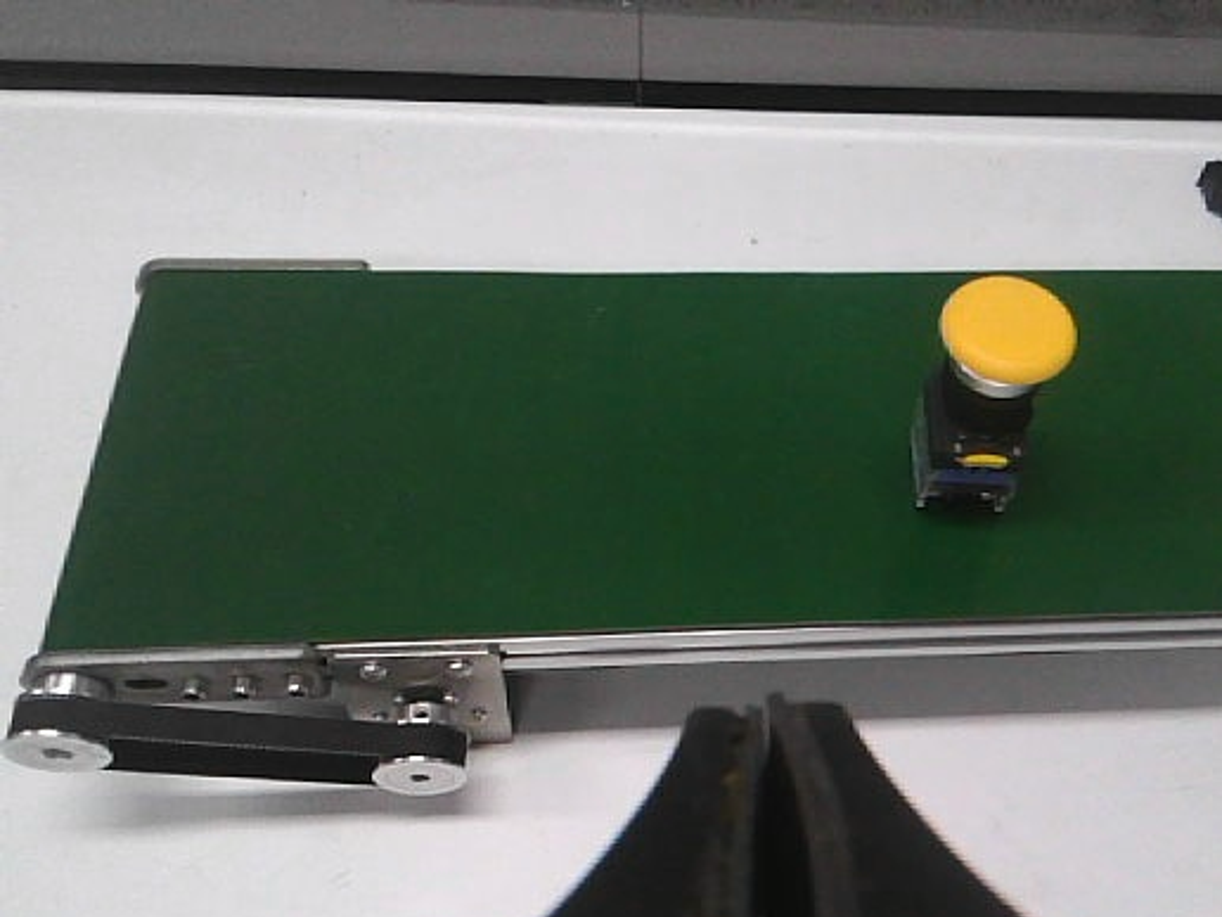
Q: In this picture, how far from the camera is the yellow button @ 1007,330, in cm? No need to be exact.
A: About 33 cm.
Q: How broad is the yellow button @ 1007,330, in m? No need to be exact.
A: About 0.04 m.
